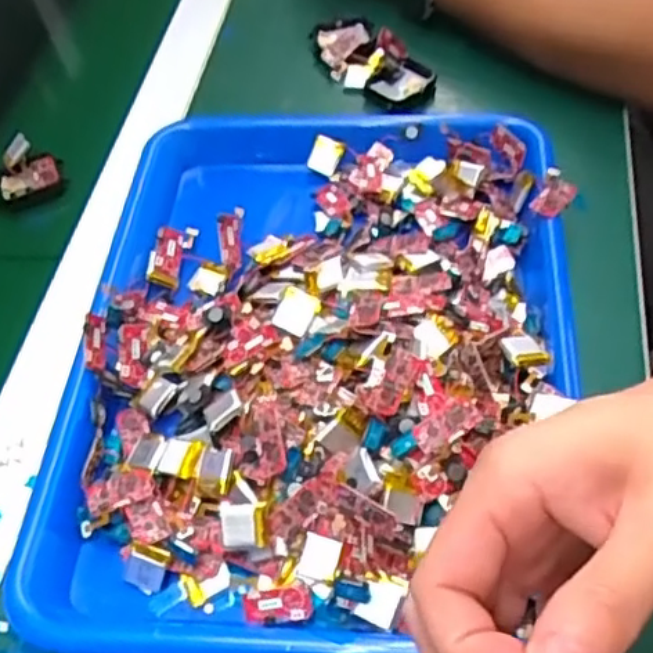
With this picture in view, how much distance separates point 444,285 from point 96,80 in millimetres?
1058

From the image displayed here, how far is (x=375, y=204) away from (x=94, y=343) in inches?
7.15

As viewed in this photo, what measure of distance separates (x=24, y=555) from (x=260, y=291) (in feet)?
0.591

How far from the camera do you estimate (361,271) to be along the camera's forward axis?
1.376 feet

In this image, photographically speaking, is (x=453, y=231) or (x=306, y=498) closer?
(x=306, y=498)

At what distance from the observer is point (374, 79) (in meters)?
0.552

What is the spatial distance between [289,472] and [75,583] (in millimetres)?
111

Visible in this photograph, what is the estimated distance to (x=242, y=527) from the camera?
333mm

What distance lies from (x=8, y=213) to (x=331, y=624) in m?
0.350

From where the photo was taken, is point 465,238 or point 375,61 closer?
point 465,238

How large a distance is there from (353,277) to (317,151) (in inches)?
4.63

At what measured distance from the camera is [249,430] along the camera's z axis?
0.355m

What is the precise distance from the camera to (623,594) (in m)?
0.197

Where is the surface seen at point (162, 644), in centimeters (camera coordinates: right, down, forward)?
(-6.6, 12.8, 31.2)

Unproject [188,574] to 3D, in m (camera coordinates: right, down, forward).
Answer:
(-0.061, 0.111, 0.347)

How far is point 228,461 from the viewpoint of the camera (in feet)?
1.144

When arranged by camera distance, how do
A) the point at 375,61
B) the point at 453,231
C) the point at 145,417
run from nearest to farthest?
the point at 145,417, the point at 453,231, the point at 375,61

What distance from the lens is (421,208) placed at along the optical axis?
468 mm

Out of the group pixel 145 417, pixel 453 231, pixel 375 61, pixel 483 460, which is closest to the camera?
pixel 483 460

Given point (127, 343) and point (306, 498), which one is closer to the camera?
point (306, 498)

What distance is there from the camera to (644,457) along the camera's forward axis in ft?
0.686

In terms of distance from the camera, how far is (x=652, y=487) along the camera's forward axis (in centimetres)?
20.5

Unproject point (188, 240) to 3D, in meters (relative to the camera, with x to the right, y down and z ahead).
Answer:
(-0.080, -0.050, 0.468)
